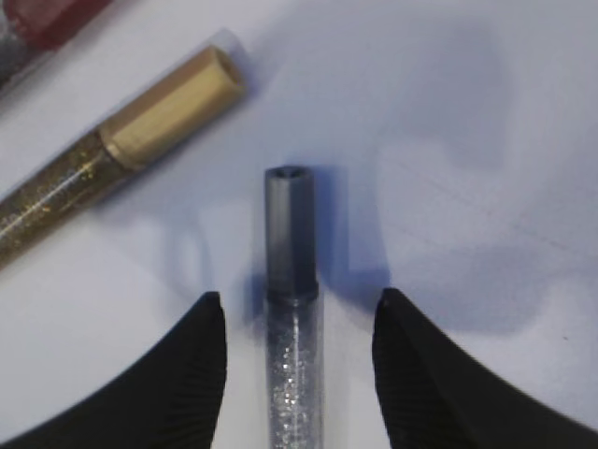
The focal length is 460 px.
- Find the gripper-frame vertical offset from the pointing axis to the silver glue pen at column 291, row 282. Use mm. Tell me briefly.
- It's 12 millimeters up.
